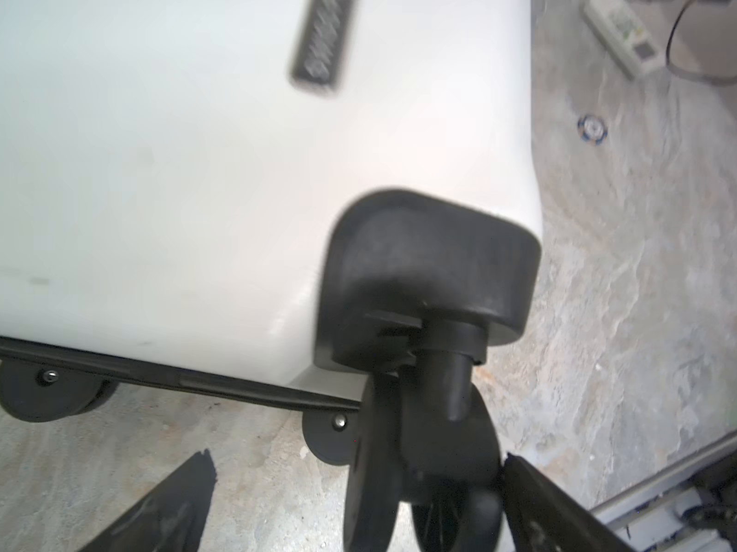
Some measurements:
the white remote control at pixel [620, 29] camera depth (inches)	19.4
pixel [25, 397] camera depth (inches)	7.7
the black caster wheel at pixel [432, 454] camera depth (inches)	3.3
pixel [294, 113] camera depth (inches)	3.9
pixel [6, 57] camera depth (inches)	3.6
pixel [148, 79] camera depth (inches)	3.8
